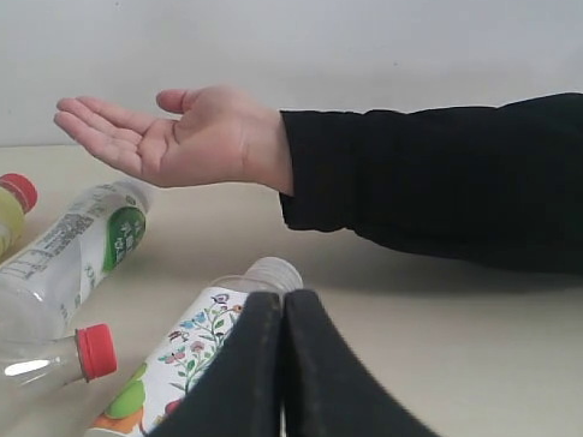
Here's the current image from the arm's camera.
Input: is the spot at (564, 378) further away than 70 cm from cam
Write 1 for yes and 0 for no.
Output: 0
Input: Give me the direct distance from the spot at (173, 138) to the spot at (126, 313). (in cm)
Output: 14.6
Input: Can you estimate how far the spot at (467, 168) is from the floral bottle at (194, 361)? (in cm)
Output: 20.0
